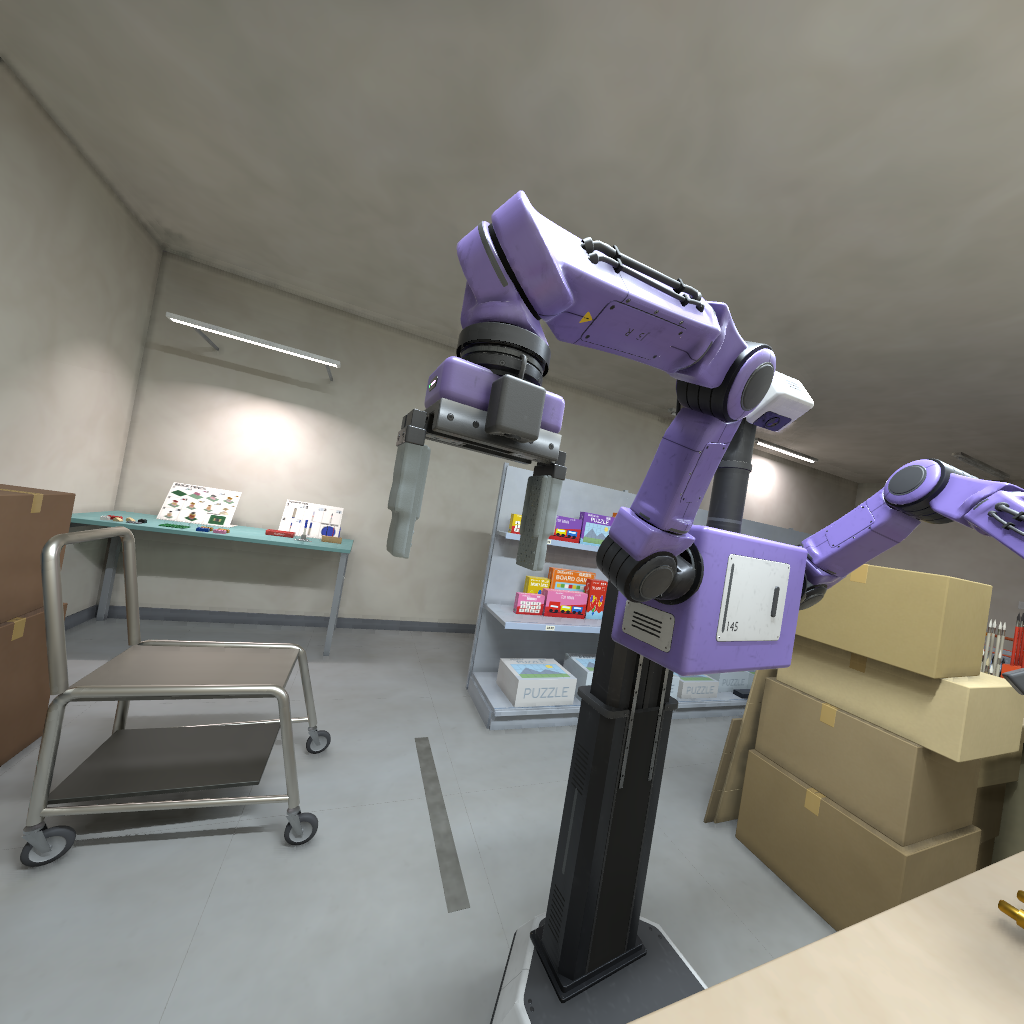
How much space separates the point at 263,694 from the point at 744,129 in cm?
256.3

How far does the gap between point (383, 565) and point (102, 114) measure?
2.922m

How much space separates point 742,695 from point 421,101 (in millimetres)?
3910

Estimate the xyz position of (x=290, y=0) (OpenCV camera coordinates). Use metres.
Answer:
(-0.703, -1.624, 1.167)

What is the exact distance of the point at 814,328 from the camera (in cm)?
232.3

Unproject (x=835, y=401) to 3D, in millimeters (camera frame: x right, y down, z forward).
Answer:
(2869, -980, 3261)

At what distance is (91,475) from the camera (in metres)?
2.380

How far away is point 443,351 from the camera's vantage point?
3448 mm

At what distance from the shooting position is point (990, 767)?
57.78 inches

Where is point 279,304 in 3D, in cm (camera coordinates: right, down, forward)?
(-187.0, -166.9, 295.8)

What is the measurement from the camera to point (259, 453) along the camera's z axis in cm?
295.5

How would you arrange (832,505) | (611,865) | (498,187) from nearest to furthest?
(611,865) < (498,187) < (832,505)

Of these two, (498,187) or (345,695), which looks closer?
(498,187)

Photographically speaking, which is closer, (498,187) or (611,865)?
(611,865)

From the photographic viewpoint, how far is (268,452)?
2977 mm

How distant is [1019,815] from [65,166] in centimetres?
534.9

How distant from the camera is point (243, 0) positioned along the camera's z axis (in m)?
1.187

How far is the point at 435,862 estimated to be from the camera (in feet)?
4.104

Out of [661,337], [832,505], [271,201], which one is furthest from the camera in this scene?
[832,505]

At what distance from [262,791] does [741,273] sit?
10.720ft

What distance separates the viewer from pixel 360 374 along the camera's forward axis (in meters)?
3.198

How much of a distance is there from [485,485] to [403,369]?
129.5 cm

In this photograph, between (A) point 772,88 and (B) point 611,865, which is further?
(A) point 772,88
